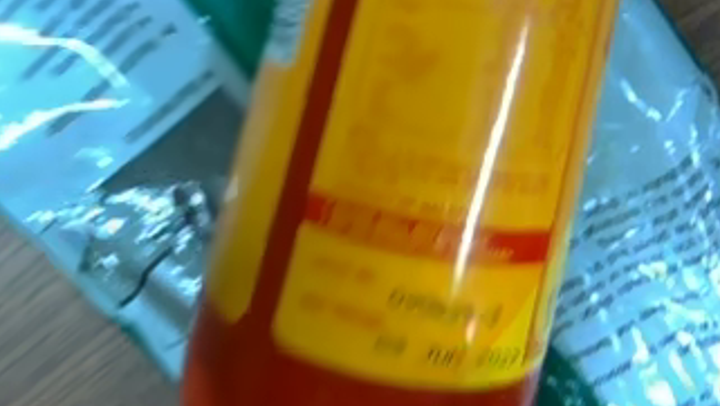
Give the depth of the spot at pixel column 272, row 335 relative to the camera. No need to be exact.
10 cm.
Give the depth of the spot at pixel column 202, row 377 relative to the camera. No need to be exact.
11 cm.
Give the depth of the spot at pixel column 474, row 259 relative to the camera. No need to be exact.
10 cm.
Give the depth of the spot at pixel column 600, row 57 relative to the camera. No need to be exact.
11 cm.
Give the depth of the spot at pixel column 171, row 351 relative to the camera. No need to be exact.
16 cm.
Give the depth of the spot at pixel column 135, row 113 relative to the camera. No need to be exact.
14 cm.
